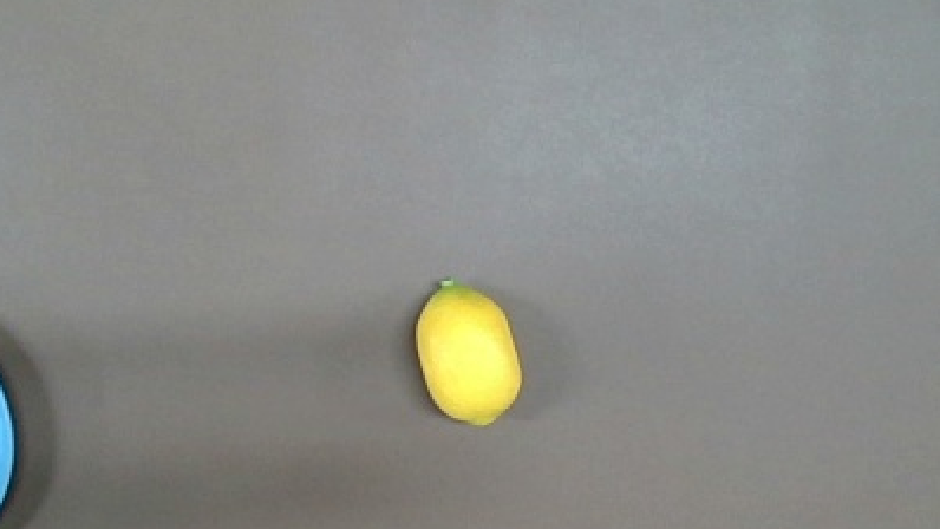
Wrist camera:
Give the true size of the yellow lemon @ <468, 355> along its longest axis. Report lengths in cm. A rough figure will do. approximately 9cm
The yellow lemon @ <468, 355> — how wide is it in reality, in cm? A rough figure will do. approximately 6cm
Estimate how far from the lens the yellow lemon @ <468, 355> is. Report lengths in cm. A rough figure will do. approximately 55cm
